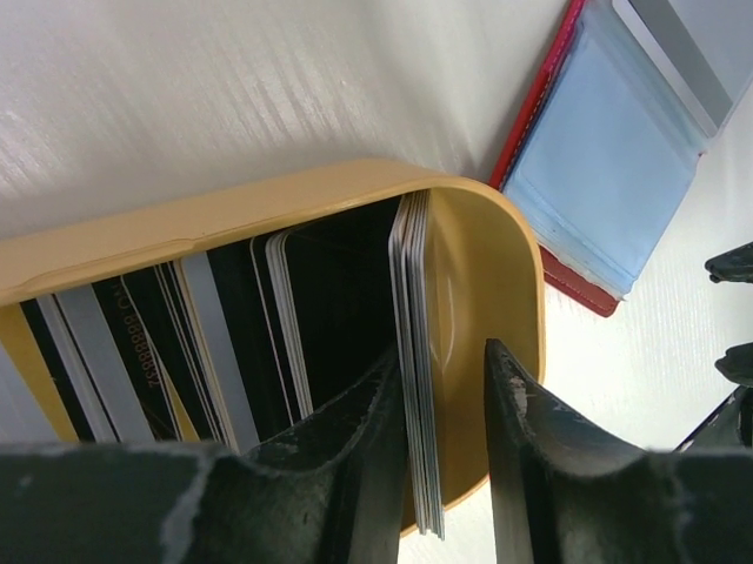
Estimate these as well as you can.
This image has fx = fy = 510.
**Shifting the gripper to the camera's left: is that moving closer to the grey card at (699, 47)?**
no

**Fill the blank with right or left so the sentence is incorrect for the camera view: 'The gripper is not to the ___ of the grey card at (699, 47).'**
left

